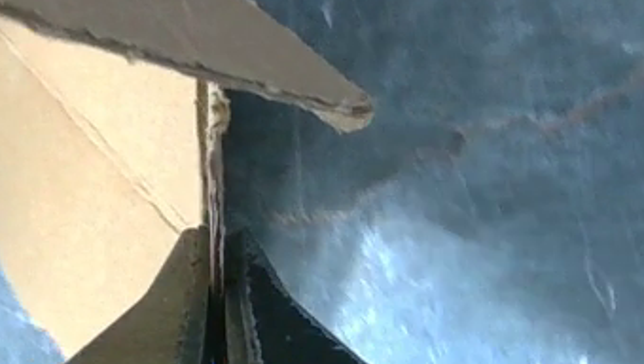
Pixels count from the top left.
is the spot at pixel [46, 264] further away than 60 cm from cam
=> No
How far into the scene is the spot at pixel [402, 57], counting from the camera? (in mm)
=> Approximately 170 mm.
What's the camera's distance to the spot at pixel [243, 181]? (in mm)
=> I'd estimate 206 mm.
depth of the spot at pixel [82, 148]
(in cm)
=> I'd estimate 25.4 cm.
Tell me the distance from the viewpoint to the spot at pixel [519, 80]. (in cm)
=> Looks like 15.3 cm.
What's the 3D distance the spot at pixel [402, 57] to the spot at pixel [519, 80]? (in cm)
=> roughly 2.7 cm
